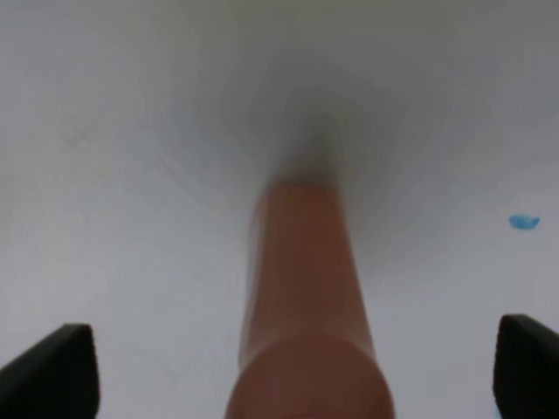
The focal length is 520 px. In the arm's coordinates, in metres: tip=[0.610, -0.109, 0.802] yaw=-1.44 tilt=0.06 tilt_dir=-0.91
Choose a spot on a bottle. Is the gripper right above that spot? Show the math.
Bottle: at (301, 288)
Going straight down, the gripper lands at: (283, 233)
Offset right in the image ≈ 0.000 m
Offset up in the image ≈ 0.016 m, after correcting for the viewing angle (in raw pixels, the point is below the landing spot)
Image right, in the arm's axes = (cos(yaw), sin(yaw)) = (cos(-1.44), sin(-1.44)) = (0.130, -0.991)
Image up, in the arm's axes = (-sin(yaw), cos(yaw)) = (0.991, 0.130)
Move = offset right × image right + offset up × image up = 0.000 × (0.130, -0.991) + 0.016 × (0.991, 0.130) = (0.016, 0.002) m
New position = tip + move = (0.610, -0.109) + (0.016, 0.002) = (0.626, -0.107) m
Length of the move = √(0.016² + 0.002²) = 0.016 m
Lined up (within 0.02 m)? 0.016 < 0.02, so yes
